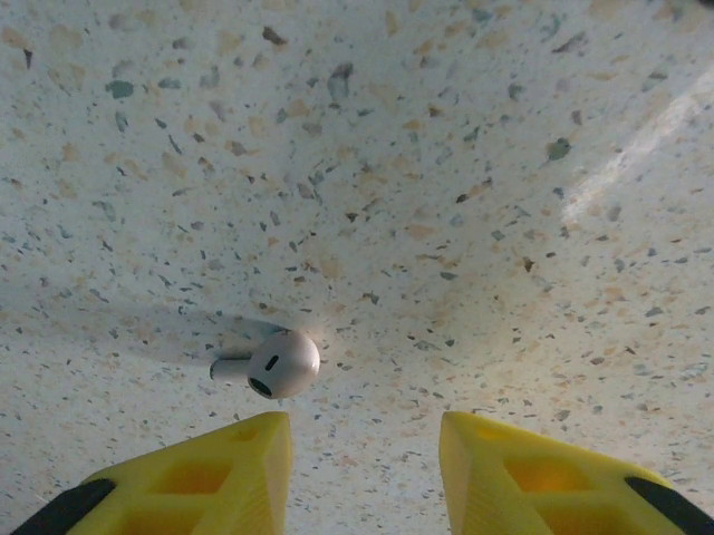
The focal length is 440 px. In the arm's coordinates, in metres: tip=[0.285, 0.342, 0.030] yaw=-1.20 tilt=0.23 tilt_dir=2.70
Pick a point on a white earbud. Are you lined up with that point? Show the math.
White earbud: at (281, 368)
Going straight down, the gripper lands at: (377, 367)
Gap right in the picture ≈ -0.021 m
Gap up in the picture ≈ 0.007 m
Picture right, in the arm's axes = (cos(yaw), sin(yaw)) = (cos(-1.20), sin(-1.20)) = (0.362, -0.932)
Picture up, in the arm's axes = (-sin(yaw), cos(yaw)) = (0.932, 0.362)
Move = gap right · picture right + gap up · picture up = -0.021 · (0.362, -0.932) + 0.007 · (0.932, 0.362) = (-0.001, 0.022) m
New position = tip + move = (0.285, 0.342) + (-0.001, 0.022) = (0.284, 0.364) m
Distance to move = √((-0.001)² + 0.022²) = 0.022 m
Lined up (within 0.02 m)? 0.022 ≥ 0.02, so no
